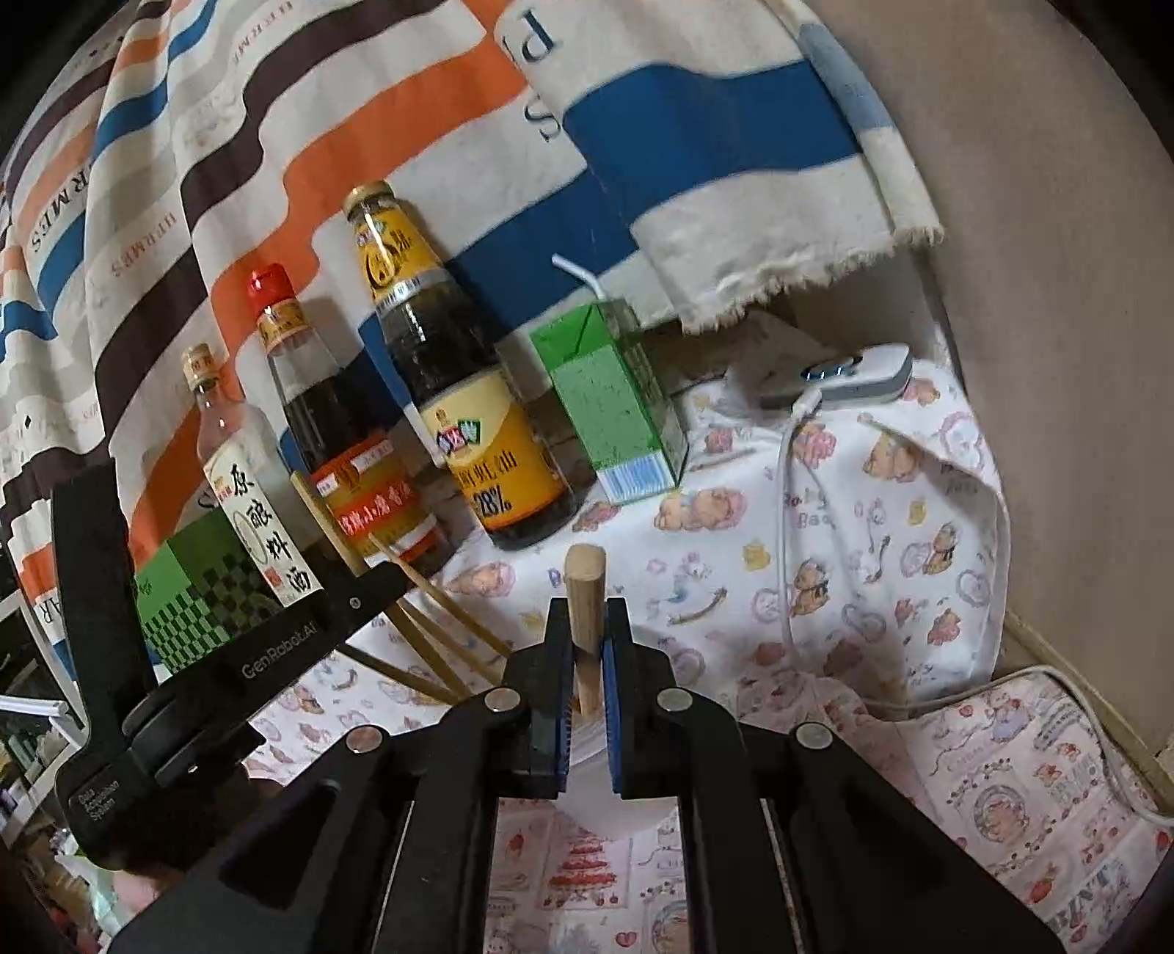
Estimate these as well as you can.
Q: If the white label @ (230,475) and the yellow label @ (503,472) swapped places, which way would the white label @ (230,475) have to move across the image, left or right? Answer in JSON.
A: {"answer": "right"}
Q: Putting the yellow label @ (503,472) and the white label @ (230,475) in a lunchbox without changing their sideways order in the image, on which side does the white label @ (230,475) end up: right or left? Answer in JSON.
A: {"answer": "left"}
